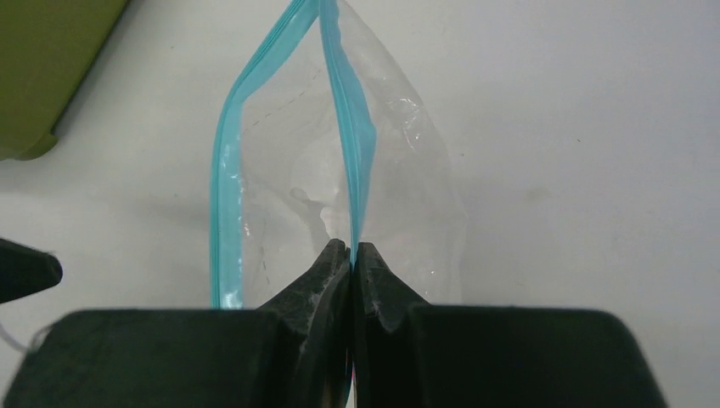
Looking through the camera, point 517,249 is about 12.7 in away.
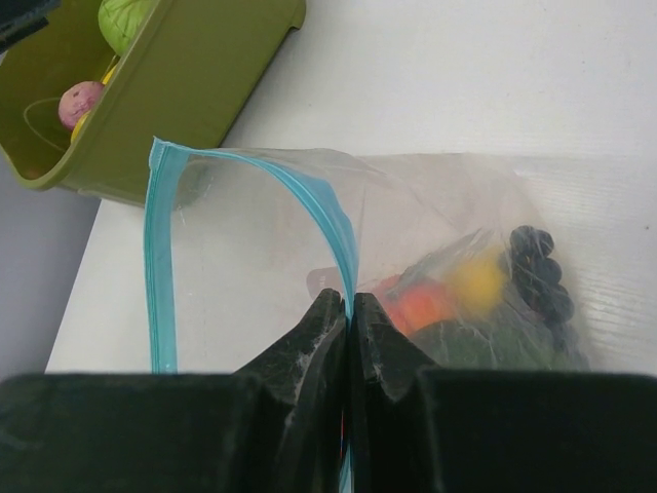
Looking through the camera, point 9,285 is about 26.5 in away.
